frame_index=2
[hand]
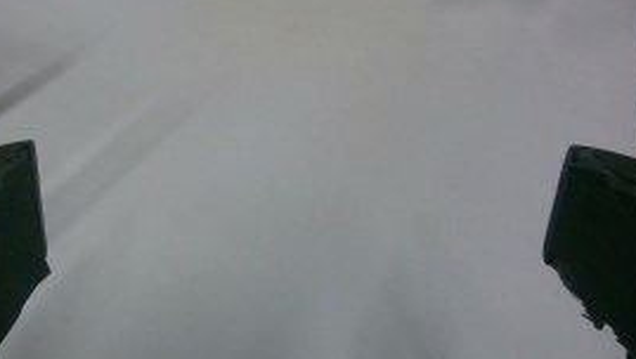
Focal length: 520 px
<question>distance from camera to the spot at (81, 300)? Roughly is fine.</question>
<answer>Close to 151 millimetres.</answer>
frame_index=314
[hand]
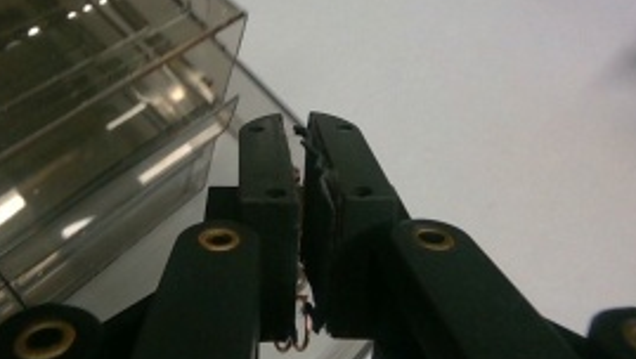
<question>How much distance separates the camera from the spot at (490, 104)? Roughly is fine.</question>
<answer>Roughly 296 millimetres from the viewpoint.</answer>
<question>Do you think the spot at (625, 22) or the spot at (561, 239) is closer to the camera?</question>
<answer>The spot at (561, 239) is closer to the camera.</answer>
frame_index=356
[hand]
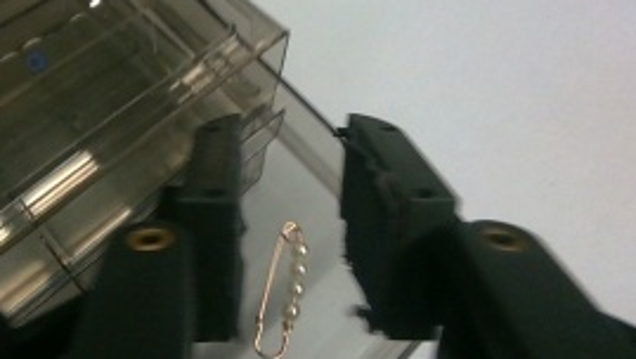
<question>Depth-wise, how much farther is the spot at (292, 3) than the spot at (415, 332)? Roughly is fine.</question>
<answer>I'd say 192 millimetres.</answer>
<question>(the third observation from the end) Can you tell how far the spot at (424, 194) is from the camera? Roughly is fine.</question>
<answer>198 millimetres from the camera.</answer>
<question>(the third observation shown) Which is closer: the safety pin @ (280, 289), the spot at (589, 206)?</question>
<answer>Should be the safety pin @ (280, 289).</answer>
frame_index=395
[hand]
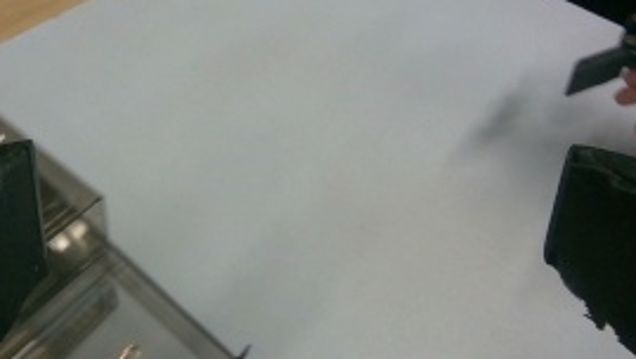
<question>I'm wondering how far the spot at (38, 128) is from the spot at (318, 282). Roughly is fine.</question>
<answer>Approximately 209 millimetres.</answer>
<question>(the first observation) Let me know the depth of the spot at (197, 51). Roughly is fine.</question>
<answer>Depth: 247 millimetres.</answer>
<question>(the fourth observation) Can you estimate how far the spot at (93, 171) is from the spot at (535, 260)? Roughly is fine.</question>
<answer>It's about 291 millimetres.</answer>
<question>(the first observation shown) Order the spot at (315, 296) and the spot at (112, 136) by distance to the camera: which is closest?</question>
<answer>The spot at (315, 296) is in front.</answer>
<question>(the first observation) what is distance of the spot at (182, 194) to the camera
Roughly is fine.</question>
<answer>That's 183 millimetres.</answer>
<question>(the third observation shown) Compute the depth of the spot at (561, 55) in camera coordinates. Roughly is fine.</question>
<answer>Its depth is about 295 millimetres.</answer>
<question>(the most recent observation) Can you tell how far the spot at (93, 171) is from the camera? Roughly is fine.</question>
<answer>313 millimetres.</answer>
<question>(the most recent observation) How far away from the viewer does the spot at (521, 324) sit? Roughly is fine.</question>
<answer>The depth is 327 millimetres.</answer>
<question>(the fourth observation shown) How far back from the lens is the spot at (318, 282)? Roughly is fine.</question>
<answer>That's 310 millimetres.</answer>
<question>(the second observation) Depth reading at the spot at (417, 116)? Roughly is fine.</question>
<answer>Depth: 277 millimetres.</answer>
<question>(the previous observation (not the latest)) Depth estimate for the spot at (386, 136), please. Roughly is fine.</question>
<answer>99 millimetres, roughly.</answer>
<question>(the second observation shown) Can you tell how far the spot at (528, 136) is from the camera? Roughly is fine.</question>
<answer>The camera is 294 millimetres from the spot at (528, 136).</answer>
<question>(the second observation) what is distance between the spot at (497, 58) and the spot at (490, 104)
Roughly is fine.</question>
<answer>Estimated: 40 millimetres.</answer>
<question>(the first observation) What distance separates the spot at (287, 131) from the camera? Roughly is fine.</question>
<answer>It's roughly 214 millimetres from the lens.</answer>
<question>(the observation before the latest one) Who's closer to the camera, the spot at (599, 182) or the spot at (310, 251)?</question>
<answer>That would be the spot at (310, 251).</answer>
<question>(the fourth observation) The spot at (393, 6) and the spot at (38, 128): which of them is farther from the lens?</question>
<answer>My answer is the spot at (393, 6).</answer>
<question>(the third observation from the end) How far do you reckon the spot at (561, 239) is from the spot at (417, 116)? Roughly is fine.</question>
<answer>It's about 89 millimetres.</answer>
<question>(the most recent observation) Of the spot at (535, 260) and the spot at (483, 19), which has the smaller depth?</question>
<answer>The spot at (535, 260) is in front.</answer>
